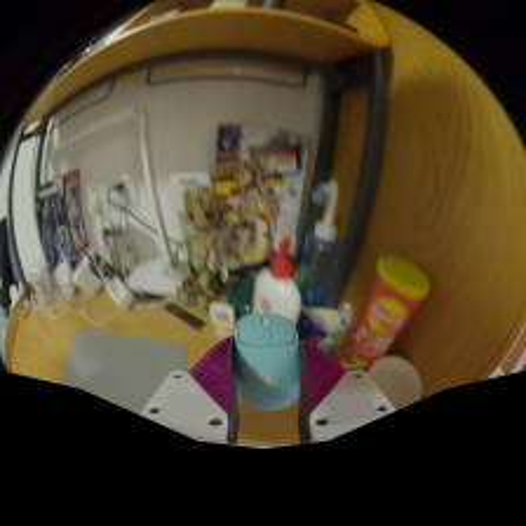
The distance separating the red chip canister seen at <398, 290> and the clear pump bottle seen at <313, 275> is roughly 0.223 m.
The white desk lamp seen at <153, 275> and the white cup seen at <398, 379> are 0.530 m apart.
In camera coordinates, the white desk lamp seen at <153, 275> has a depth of 0.441 m.
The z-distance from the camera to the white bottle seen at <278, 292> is 0.260 m.
